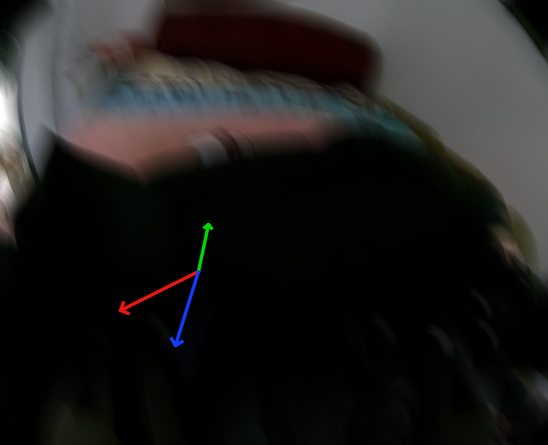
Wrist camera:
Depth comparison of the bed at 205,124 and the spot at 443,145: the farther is the spot at 443,145.
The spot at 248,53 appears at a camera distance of 92.4 cm.
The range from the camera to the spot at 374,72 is 113.2 cm.
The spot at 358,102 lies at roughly 104.8 cm from the camera.
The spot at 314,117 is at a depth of 70.2 cm.
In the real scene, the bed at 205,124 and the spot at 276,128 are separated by 18.7 cm, point to point.
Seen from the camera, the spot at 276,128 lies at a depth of 53.8 cm.
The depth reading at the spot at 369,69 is 110.2 cm.
